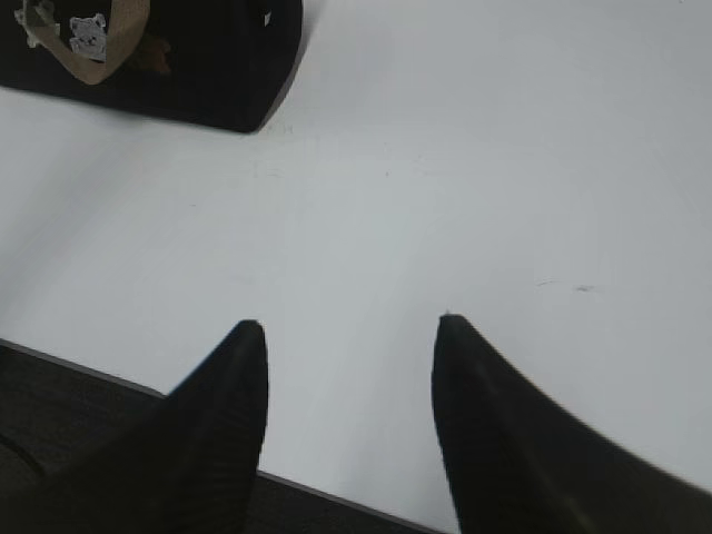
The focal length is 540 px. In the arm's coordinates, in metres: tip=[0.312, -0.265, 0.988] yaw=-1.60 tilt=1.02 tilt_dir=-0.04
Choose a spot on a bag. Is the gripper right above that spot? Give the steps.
Bag: at (224, 57)
Where the gripper would land: (341, 518)
Gap right in the image ~ -0.087 m
Gap up in the image ~ 0.293 m
Image right, in the arm's axes = (cos(yaw), sin(yaw)) = (cos(-1.60), sin(-1.60)) = (-0.029, -1.000)
Image up, in the arm's axes = (-sin(yaw), cos(yaw)) = (1.000, -0.029)
Move = gap right * image right + gap up * image up = -0.087 * (-0.029, -1.000) + 0.293 * (1.000, -0.029) = (0.296, 0.079) m
New position = tip + move = (0.312, -0.265) + (0.296, 0.079) = (0.608, -0.186) m
Distance to move = sqrt(0.296**2 + 0.079**2) = 0.306 m
Lined up (within 0.02 m)? 0.306 >= 0.02, so no
